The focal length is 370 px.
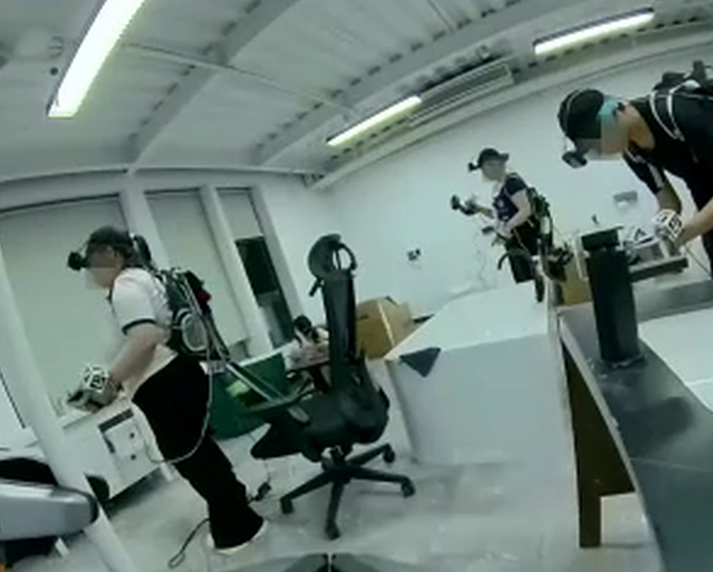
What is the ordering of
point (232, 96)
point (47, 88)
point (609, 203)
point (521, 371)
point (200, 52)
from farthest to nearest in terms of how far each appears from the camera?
point (609, 203) > point (232, 96) > point (200, 52) > point (47, 88) > point (521, 371)

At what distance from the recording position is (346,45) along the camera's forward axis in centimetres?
293.2

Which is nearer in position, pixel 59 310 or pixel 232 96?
pixel 59 310

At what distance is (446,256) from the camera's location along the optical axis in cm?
472.9

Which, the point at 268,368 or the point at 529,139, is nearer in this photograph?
the point at 268,368

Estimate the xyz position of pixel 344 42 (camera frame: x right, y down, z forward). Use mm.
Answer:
(-82, -2003, 2885)

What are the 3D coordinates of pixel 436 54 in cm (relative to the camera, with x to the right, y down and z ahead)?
(72.8, -213.4, 323.2)

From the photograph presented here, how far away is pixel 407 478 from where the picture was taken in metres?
1.421

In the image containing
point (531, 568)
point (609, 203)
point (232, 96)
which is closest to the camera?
point (531, 568)

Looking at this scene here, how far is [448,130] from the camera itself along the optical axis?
447.5 centimetres

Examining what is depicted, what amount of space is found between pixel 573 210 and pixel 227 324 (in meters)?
4.087

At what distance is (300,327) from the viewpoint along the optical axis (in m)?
3.773

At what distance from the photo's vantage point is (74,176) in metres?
2.767

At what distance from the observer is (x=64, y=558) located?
146.0 cm

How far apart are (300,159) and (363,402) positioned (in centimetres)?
405.0

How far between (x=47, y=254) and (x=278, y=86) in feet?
7.768

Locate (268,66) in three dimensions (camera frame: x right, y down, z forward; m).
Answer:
(-0.671, -1.780, 2.829)

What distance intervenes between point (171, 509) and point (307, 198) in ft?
14.021

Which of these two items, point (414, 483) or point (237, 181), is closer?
point (414, 483)

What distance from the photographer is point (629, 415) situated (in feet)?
1.041

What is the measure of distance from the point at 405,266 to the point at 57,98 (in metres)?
4.096

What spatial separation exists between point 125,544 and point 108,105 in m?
3.046

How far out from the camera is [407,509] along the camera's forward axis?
4.312 ft
